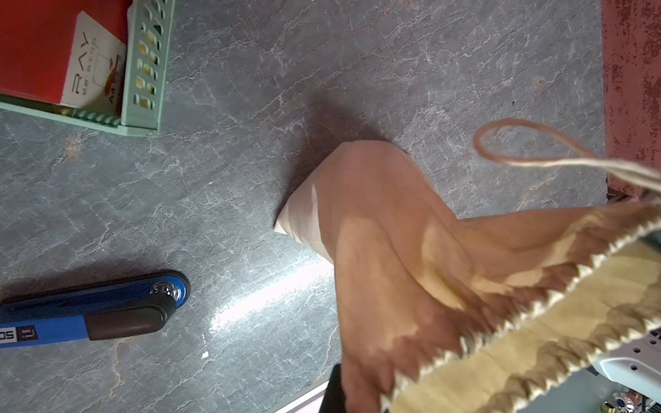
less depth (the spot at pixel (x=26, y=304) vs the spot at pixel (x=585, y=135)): The spot at pixel (x=26, y=304).
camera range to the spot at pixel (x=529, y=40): 40 cm.
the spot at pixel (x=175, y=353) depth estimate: 35 cm.
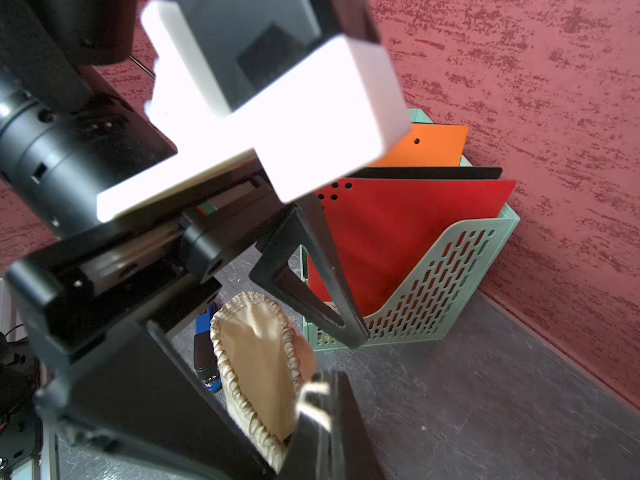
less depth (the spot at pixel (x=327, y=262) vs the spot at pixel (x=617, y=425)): The spot at pixel (x=327, y=262).
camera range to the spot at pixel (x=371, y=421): 41 cm.
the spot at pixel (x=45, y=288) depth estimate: 7 cm.
